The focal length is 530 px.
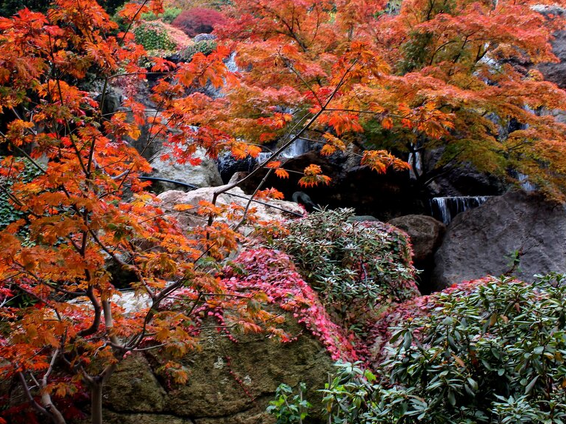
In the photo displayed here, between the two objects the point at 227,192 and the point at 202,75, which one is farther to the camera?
the point at 227,192

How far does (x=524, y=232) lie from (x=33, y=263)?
823cm

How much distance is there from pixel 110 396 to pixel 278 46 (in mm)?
5423

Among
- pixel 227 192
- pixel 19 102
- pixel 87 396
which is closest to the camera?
pixel 19 102

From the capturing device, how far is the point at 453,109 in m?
8.31

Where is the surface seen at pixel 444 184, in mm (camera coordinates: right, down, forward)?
(3509, -616, 12053)

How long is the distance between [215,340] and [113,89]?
8560 millimetres

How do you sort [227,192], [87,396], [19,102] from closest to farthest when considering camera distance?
[19,102] < [87,396] < [227,192]

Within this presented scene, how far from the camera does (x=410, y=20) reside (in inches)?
377

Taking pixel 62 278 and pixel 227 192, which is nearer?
pixel 62 278

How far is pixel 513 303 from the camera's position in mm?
3223

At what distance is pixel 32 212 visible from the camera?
3446mm

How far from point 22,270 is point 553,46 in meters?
11.7

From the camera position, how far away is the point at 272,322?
4826 millimetres

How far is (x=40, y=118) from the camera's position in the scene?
157 inches

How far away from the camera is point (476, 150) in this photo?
8.69 meters

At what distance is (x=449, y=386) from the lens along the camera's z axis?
115 inches

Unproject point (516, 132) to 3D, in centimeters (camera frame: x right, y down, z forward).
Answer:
(364, -127, 867)

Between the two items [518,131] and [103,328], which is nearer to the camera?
[103,328]

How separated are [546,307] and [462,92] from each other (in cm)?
495

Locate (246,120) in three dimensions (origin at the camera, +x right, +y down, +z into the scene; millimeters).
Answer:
(-531, -1305, 7548)

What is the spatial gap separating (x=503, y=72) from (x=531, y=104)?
2.43 ft

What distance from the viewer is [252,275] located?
5.58m
